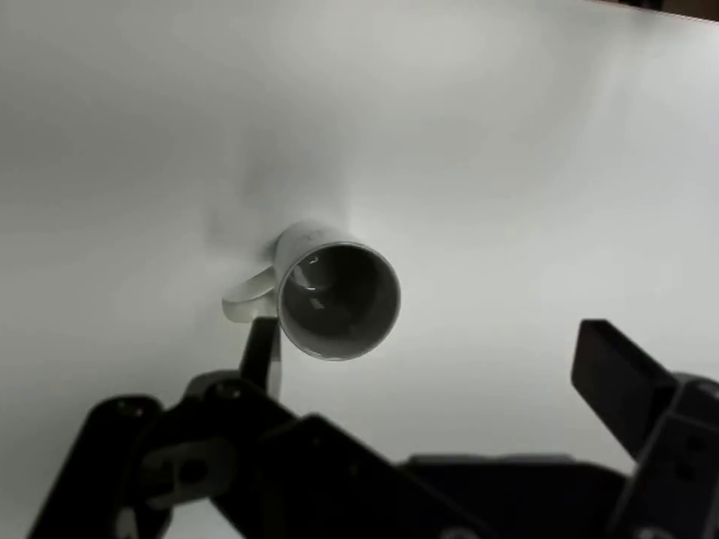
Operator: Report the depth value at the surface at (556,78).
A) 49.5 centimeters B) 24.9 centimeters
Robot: A)
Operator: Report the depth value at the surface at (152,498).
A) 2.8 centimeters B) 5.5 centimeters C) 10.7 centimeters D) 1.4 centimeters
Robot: C)
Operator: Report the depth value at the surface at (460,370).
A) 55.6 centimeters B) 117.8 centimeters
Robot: A)
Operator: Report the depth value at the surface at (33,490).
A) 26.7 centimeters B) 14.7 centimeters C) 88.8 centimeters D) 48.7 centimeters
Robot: D)
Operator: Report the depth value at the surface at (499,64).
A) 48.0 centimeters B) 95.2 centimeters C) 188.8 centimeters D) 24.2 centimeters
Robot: A)
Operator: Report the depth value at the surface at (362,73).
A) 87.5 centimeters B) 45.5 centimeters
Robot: B)
